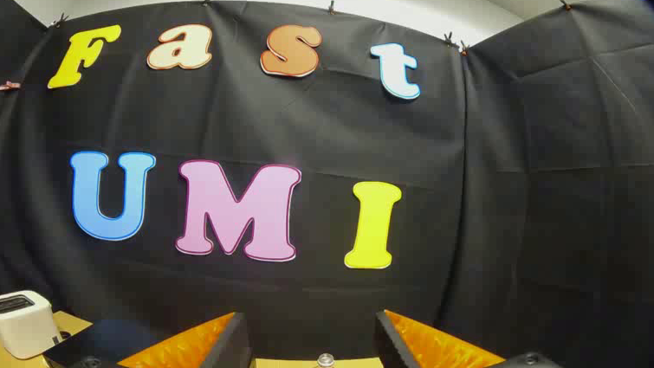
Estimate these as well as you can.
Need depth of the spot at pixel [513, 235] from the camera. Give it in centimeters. Close to 74.2 cm.
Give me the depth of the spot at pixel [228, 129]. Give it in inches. About 30.2 in.
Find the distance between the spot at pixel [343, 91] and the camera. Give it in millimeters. About 843 mm from the camera.
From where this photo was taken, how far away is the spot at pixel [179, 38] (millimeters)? The spot at pixel [179, 38] sits about 753 mm away.
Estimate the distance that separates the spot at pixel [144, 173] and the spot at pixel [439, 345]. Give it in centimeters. roughly 84.4 cm
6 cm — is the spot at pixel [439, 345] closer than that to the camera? No
